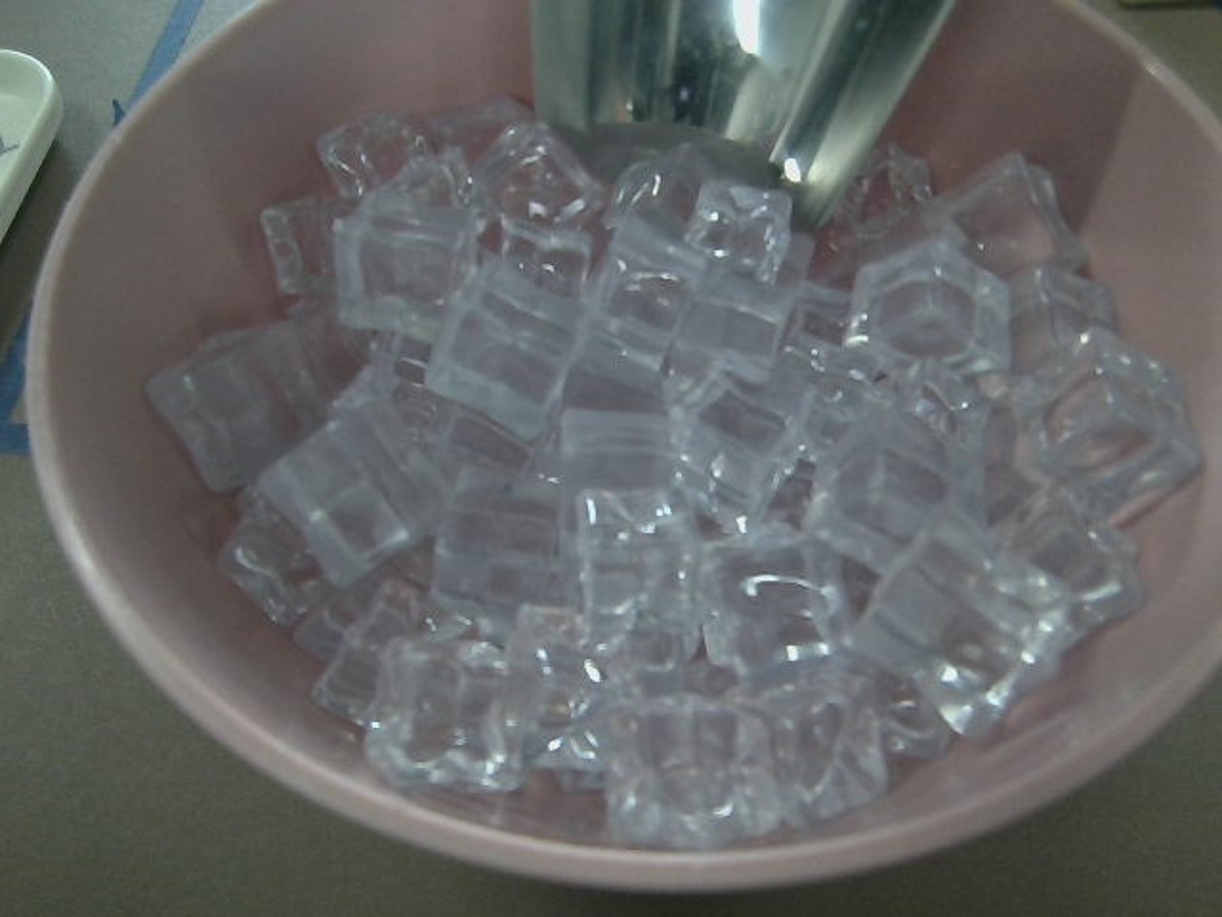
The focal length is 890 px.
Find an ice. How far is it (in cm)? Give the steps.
Location: (1100, 411)
Opposite edges: (1058, 357), (1160, 493)
Size in the image = √((1160 − 1058)² + (493 − 357)²) = 170 px
Real size ≈ 3.0 cm
Distance from the camera = focal length × real size ÷ size in the image = 890 × 3.0 ÷ 170 = 15.7 cm
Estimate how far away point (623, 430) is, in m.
0.173
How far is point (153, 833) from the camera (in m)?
0.191
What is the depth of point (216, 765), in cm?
19.8
